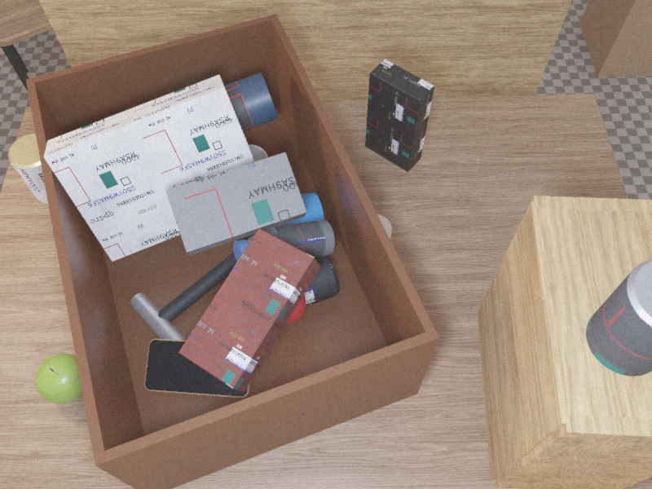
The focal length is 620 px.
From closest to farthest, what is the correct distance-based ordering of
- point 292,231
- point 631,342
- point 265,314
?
point 631,342 → point 265,314 → point 292,231

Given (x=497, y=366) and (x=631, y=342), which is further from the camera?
(x=497, y=366)

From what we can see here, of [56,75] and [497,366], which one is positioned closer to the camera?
[497,366]

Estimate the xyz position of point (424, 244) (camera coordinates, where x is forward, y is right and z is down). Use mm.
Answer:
(1033, 165, 1)

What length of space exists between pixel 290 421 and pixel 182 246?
388 millimetres

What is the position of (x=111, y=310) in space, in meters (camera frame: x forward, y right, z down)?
(0.934, -0.325, 0.101)

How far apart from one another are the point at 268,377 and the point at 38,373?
1.059 feet

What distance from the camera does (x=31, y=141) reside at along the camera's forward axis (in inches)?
39.97

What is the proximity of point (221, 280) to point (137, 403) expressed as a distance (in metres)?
0.223

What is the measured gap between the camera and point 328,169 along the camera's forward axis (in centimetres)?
94.2

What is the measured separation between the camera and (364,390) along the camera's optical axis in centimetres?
78.8

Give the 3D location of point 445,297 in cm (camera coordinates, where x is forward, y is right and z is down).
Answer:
(98.3, 19.0, 8.5)

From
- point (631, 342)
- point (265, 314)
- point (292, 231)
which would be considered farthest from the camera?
point (292, 231)

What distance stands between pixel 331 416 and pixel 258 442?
102 mm

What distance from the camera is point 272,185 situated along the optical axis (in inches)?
33.14

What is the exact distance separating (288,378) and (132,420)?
226 millimetres

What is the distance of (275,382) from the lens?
914 millimetres

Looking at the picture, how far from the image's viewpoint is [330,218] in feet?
3.449

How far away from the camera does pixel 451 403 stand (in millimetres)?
898

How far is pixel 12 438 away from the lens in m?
0.880

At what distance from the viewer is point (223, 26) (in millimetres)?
1361

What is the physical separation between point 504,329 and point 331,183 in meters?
0.341
